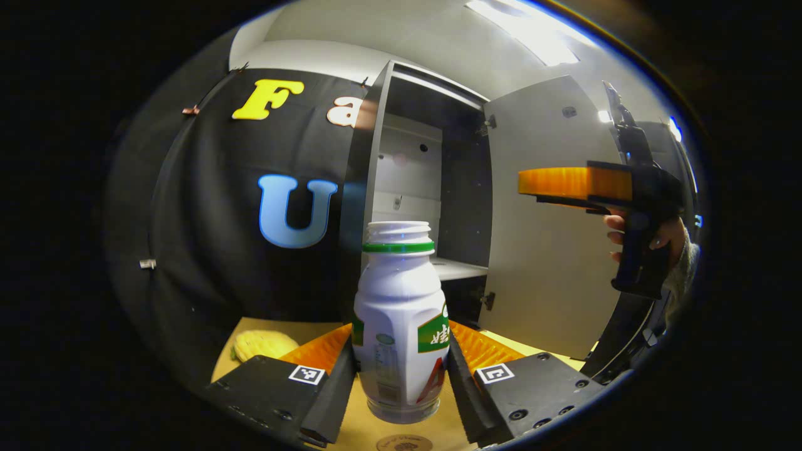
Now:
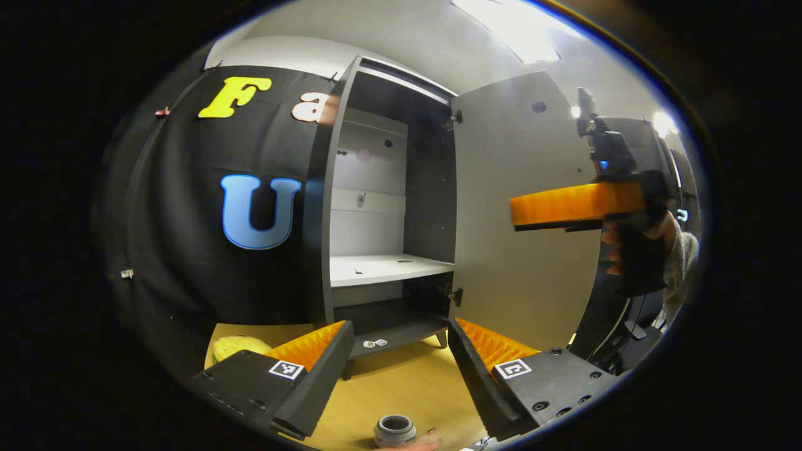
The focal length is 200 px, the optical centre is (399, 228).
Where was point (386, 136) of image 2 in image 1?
[422, 141]
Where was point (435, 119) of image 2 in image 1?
[469, 125]
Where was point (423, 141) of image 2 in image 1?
[458, 146]
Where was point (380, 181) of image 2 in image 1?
[416, 185]
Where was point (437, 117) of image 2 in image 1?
[471, 122]
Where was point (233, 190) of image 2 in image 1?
[270, 190]
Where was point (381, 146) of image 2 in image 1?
[417, 150]
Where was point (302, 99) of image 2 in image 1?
[336, 103]
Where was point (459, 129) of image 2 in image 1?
[493, 135]
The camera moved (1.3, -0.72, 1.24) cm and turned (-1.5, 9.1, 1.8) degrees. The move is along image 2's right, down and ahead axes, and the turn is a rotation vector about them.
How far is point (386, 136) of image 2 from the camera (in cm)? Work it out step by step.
Match in image 1: (422, 141)
Lens distortion: too large to triangulate
Estimated depth: about 72.5 cm
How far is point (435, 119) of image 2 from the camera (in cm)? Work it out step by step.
Match in image 1: (469, 125)
Lens distortion: too large to triangulate
Estimated depth: about 61.4 cm
